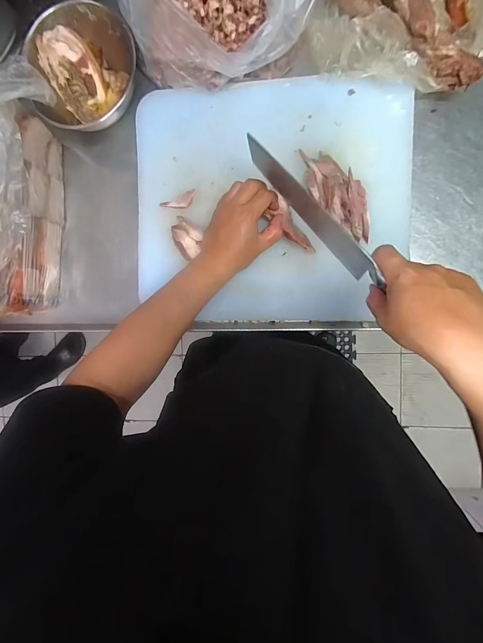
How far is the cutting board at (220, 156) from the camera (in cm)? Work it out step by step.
Edges: (137, 202), (411, 202)
Real size ≈ 40.8 cm
Size in the image = 411 − 137 = 274 px
Focal length ≈ 310 px
Depth = focal length × real size / size in the image = 310 × 40.8 / 274 = 46.2 cm
